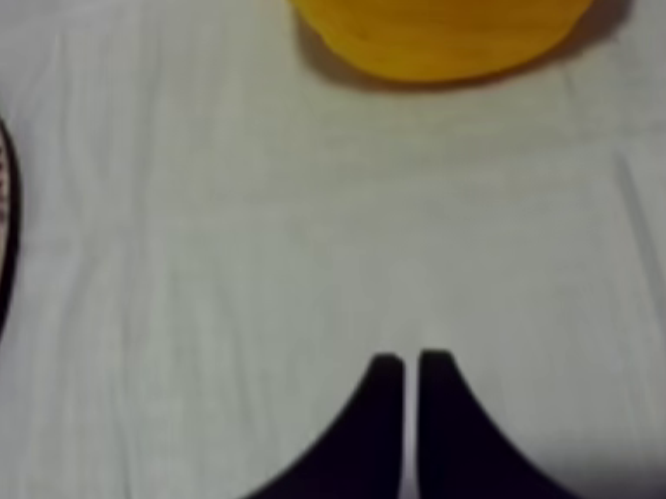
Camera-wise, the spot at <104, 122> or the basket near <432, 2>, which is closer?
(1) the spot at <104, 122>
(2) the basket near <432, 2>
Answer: (2)
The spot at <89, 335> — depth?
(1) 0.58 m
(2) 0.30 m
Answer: (2)
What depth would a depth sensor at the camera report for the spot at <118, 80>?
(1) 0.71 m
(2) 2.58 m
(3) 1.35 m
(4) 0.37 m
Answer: (4)
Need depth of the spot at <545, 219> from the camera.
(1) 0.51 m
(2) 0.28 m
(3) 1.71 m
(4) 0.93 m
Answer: (2)
